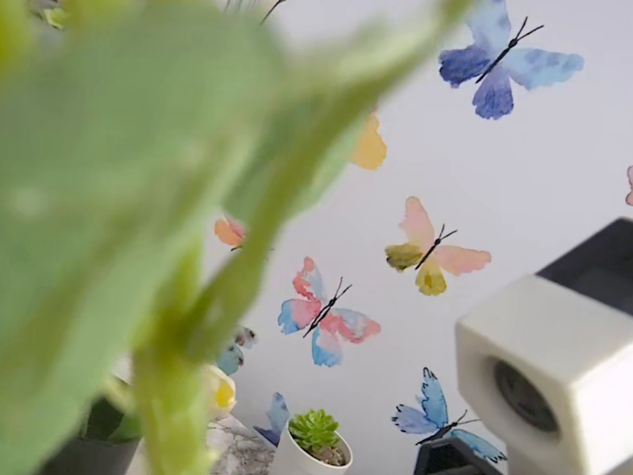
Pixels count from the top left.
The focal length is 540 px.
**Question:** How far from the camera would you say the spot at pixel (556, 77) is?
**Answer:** The camera is 28.7 inches from the spot at pixel (556, 77).

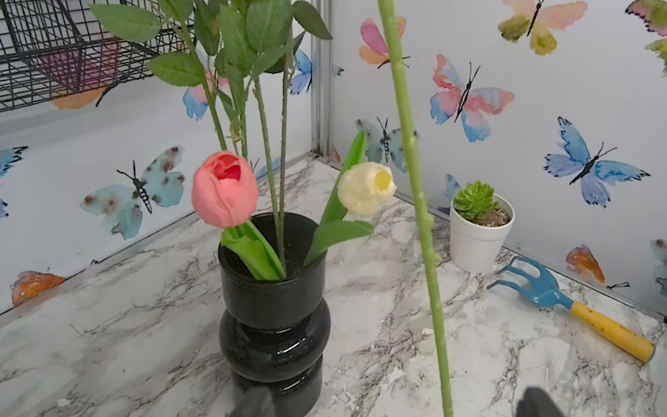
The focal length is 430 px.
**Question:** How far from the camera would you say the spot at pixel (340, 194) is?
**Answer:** The camera is 11.5 inches from the spot at pixel (340, 194).

